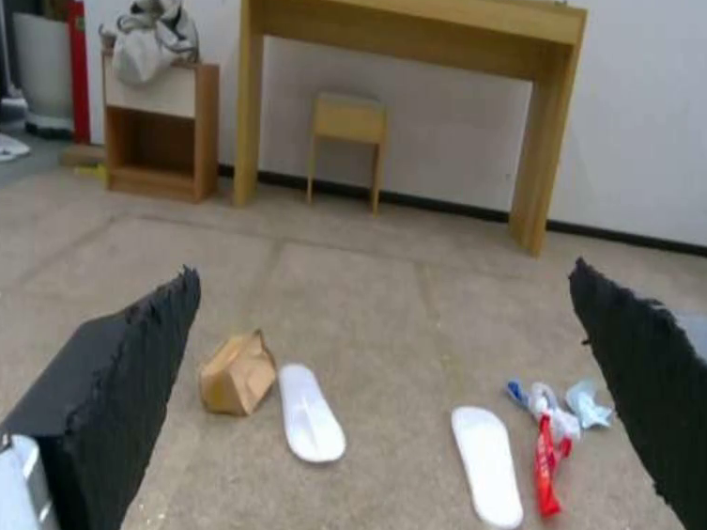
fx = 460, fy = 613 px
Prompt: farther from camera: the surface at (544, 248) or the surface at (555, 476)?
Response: surface at (544, 248)

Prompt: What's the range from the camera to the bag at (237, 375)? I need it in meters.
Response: 0.88

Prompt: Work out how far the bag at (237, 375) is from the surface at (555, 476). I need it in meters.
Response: 0.63

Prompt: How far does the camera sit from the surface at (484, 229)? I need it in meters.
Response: 2.26

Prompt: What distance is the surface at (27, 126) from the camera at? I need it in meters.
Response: 2.58

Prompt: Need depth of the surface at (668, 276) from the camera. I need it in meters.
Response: 2.07

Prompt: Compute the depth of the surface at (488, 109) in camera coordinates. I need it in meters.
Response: 2.33

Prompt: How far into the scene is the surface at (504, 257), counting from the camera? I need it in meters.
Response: 1.94

